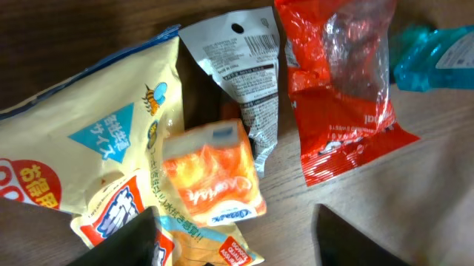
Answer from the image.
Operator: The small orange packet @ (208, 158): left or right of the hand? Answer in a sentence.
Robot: With the gripper as reference, the small orange packet @ (208, 158) sits to the left.
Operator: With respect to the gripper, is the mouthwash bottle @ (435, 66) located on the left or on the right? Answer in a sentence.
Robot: The side of the gripper that the mouthwash bottle @ (435, 66) is on is the right.
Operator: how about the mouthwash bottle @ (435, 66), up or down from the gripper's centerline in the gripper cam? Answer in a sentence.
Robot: Pointing the TCP at the mouthwash bottle @ (435, 66) means moving it in the image up.
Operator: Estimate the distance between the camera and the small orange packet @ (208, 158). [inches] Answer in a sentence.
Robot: The camera is separated from the small orange packet @ (208, 158) by 5.6 in.
